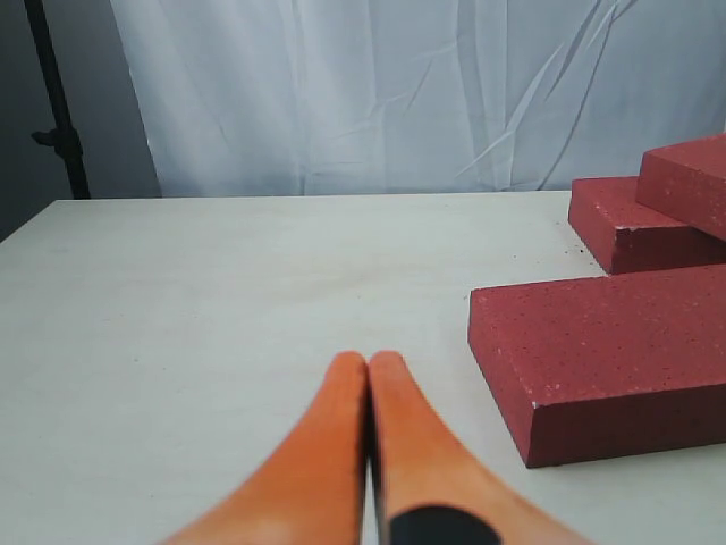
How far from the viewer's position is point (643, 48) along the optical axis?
63.6 centimetres

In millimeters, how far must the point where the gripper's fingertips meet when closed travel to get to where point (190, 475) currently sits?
259

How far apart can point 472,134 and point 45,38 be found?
521mm

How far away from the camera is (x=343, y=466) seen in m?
0.075

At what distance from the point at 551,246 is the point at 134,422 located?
0.407 metres

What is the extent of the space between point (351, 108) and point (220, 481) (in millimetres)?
476

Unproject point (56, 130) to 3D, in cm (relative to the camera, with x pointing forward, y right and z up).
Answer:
(71.2, -38.5, 14.7)

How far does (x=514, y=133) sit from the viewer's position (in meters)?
0.690

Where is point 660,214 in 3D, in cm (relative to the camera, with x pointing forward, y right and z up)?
(50.8, 27.0, 3.0)

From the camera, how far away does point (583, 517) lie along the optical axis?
0.987 feet

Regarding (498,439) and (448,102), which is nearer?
(498,439)

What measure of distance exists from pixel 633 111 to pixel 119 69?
2.055 feet

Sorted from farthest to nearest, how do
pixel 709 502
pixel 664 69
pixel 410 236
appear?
pixel 664 69, pixel 410 236, pixel 709 502

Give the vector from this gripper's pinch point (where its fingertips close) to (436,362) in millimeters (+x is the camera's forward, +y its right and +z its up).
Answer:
(294, 54, -54)

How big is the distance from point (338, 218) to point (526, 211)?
0.705 feet

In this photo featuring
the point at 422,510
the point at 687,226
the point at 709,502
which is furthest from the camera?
the point at 687,226

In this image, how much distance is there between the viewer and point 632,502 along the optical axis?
307 millimetres

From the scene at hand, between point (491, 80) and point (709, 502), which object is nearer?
point (709, 502)

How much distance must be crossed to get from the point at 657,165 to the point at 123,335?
484 mm

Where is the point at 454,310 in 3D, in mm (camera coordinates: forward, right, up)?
(471, 78, -54)

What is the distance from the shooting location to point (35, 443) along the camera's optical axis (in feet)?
1.177

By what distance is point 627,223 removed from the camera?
1.623 feet

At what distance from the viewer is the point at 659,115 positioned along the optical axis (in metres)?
0.672

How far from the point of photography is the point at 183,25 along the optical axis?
653 mm

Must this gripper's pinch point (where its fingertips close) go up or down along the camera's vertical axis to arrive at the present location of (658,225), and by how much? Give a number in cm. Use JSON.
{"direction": "up", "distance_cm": 5.0}

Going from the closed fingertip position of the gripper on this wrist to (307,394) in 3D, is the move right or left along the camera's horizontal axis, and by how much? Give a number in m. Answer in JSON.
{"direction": "left", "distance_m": 0.039}

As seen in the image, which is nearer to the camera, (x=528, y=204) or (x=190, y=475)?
(x=190, y=475)
